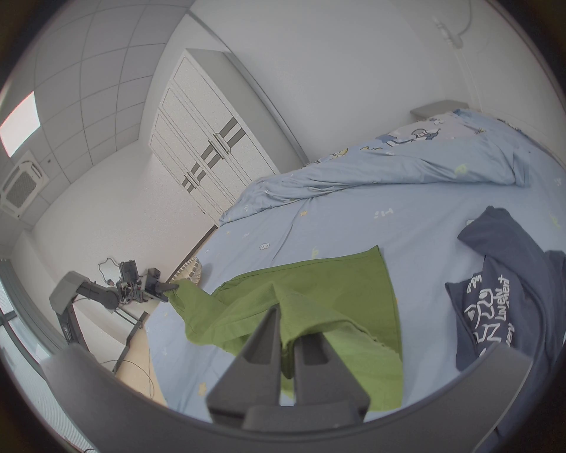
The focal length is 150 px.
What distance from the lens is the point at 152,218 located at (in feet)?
7.812

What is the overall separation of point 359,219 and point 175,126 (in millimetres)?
1992

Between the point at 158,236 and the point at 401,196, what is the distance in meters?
3.420

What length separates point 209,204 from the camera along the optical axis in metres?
2.055

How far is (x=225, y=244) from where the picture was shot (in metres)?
0.849

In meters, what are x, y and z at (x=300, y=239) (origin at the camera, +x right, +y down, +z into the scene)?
(0.057, 0.040, 0.478)

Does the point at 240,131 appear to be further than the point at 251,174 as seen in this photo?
No

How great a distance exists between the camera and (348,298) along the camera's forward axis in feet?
0.784

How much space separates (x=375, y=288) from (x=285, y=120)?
1709 millimetres

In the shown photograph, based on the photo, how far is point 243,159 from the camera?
133.8 centimetres

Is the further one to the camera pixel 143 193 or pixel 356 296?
pixel 143 193

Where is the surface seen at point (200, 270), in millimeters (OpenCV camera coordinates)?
(-388, 210, 662)

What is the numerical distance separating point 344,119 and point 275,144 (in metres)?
0.704

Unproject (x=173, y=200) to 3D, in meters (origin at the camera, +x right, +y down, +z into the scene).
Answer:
(-2.211, -0.519, 2.675)

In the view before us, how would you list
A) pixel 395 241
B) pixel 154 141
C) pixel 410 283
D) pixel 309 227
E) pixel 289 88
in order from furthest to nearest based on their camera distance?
pixel 154 141
pixel 289 88
pixel 309 227
pixel 395 241
pixel 410 283

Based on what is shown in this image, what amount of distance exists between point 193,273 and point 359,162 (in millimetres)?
806

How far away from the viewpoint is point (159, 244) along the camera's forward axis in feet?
7.996

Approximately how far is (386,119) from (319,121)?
630mm

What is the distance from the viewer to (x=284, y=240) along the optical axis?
20.59 inches

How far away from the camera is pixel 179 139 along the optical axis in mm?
1401

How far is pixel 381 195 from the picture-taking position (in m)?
0.400

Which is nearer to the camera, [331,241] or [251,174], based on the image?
[331,241]

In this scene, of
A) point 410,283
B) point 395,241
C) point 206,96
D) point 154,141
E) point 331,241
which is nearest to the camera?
point 410,283
